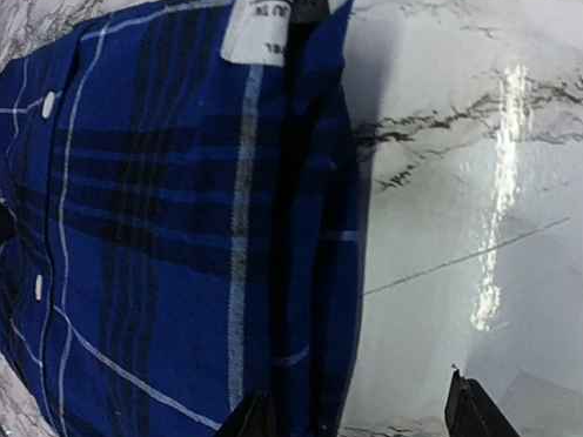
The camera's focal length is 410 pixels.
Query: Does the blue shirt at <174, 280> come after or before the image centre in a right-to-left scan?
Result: after
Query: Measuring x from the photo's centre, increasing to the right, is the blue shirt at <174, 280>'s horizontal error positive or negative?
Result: negative
